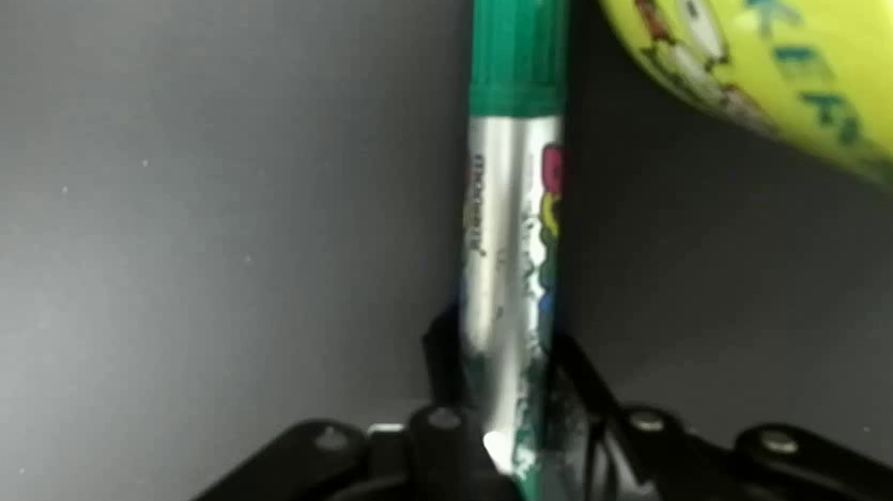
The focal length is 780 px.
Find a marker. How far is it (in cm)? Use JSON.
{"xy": [518, 93], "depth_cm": 13.5}
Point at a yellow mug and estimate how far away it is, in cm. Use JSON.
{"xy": [836, 26], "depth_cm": 7.3}
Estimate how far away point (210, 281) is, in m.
0.171
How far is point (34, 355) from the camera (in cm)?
17.9
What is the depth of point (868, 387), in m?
0.174
